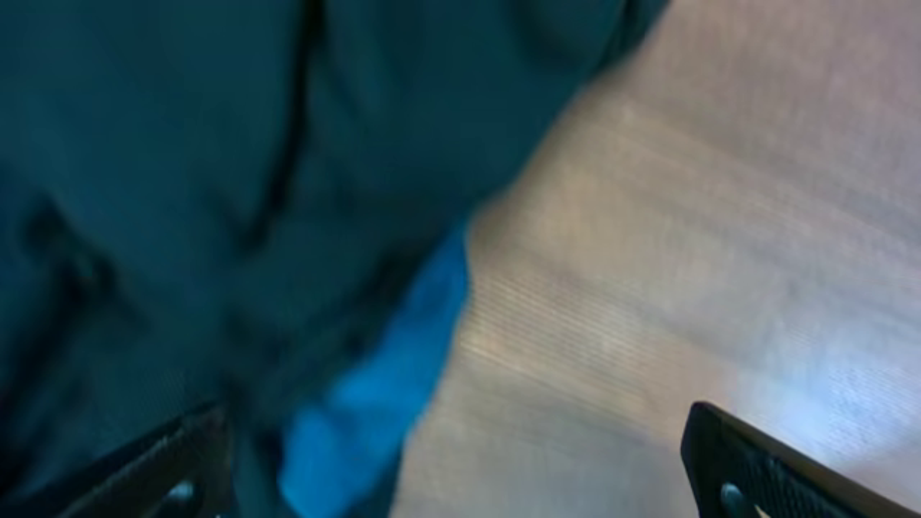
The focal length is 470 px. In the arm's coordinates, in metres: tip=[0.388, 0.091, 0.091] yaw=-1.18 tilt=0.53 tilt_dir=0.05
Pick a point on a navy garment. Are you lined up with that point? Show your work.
Navy garment: pixel (256, 146)
Where the gripper would land: (418, 360)
Gap right in the picture ≈ -0.047 m
Gap up in the picture ≈ 0.064 m
Picture right, in the arm's axes = (cos(yaw), sin(yaw)) = (cos(-1.18), sin(-1.18)) = (0.381, -0.925)
Picture up, in the arm's axes = (-sin(yaw), cos(yaw)) = (0.925, 0.381)
Move = gap right × picture right + gap up × picture up = -0.047 × (0.381, -0.925) + 0.064 × (0.925, 0.381) = (0.041, 0.068) m
New position = tip + move = (0.388, 0.091) + (0.041, 0.068) = (0.429, 0.159) m
Distance to move = √(0.041² + 0.068²) = 0.079 m
Lined up (within 0.02 m)? 0.079 ≥ 0.02, so no
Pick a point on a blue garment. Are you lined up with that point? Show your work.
Blue garment: pixel (347, 432)
Where the gripper would land: (418, 360)
Gap right in the picture ≈ -0.024 m
Gap up in the picture ≈ -0.025 m
Picture right, in the arm's axes = (cos(yaw), sin(yaw)) = (cos(-1.18), sin(-1.18)) = (0.381, -0.925)
Picture up, in the arm's axes = (-sin(yaw), cos(yaw)) = (0.925, 0.381)
Move = gap right × picture right + gap up × picture up = -0.024 × (0.381, -0.925) + (-0.025) × (0.925, 0.381) = (-0.032, 0.013) m
New position = tip + move = (0.388, 0.091) + (-0.032, 0.013) = (0.356, 0.104) m
Distance to move = √((-0.032)² + 0.013²) = 0.035 m
Lined up (within 0.02 m)? 0.035 ≥ 0.02, so no
